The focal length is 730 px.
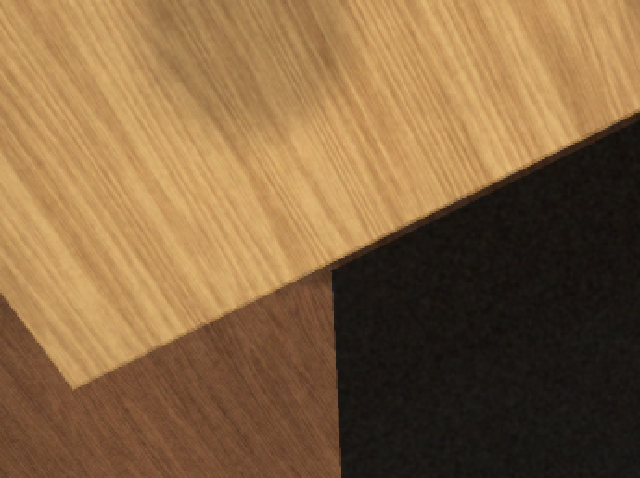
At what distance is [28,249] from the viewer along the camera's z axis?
0.272 meters

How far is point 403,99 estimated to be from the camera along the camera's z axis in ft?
0.827

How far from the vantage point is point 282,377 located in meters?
1.065

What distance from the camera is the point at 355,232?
27.1 centimetres

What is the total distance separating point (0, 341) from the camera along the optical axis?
3.416 feet

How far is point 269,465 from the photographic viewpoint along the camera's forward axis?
1121 mm

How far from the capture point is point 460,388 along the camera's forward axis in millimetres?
636
